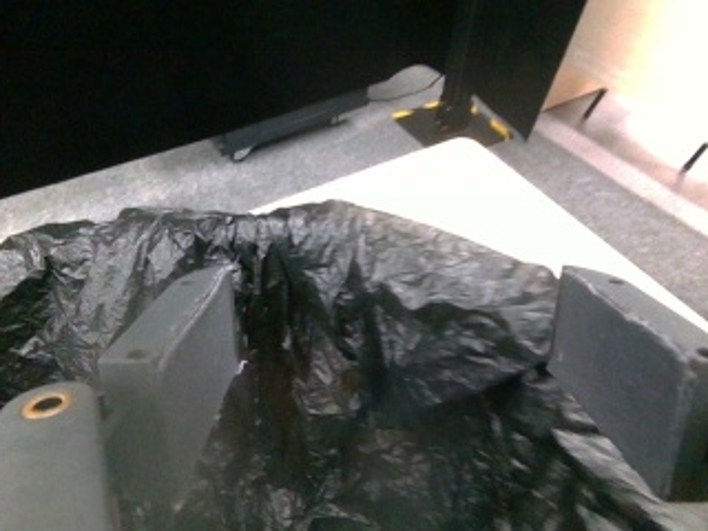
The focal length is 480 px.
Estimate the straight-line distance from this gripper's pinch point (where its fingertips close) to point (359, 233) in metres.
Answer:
0.060

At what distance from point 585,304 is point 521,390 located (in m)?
0.060

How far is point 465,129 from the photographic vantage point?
1879mm

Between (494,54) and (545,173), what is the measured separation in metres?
0.449

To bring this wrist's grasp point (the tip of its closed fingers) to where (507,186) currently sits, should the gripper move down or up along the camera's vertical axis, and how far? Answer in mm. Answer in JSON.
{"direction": "up", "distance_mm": 107}

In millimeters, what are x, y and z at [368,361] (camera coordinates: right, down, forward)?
(5, 36, 179)

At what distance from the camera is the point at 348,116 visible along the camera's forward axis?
6.446ft

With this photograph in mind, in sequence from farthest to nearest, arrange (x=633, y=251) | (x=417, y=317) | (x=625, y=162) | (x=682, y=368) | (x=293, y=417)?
1. (x=625, y=162)
2. (x=633, y=251)
3. (x=293, y=417)
4. (x=417, y=317)
5. (x=682, y=368)

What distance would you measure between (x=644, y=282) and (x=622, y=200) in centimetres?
126.5

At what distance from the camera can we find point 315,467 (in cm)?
20.6

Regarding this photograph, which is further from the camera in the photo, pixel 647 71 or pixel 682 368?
pixel 647 71

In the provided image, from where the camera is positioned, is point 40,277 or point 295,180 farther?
point 295,180

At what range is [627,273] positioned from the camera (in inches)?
20.40

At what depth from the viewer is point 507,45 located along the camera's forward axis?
4.818 ft

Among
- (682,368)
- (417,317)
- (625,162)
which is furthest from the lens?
(625,162)

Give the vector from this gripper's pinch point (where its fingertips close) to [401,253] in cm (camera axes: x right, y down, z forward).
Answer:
(0.8, -1.1, 5.1)

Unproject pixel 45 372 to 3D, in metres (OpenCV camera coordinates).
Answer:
(-0.103, 0.036, 0.159)

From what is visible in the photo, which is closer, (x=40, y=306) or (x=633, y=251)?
(x=40, y=306)

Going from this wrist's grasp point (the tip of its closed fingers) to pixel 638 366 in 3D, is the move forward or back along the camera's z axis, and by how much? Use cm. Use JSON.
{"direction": "back", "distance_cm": 3.7}

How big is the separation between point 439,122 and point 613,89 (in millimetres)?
623

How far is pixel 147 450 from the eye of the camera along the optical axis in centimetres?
6.8

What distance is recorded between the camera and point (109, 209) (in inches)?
62.56

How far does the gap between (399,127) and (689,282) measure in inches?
44.51

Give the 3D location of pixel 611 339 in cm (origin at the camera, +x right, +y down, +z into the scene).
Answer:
(4.4, 1.3, 8.2)

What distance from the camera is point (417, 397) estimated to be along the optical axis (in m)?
0.161

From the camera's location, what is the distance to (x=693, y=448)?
0.069m

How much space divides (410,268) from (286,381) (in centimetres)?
7.6
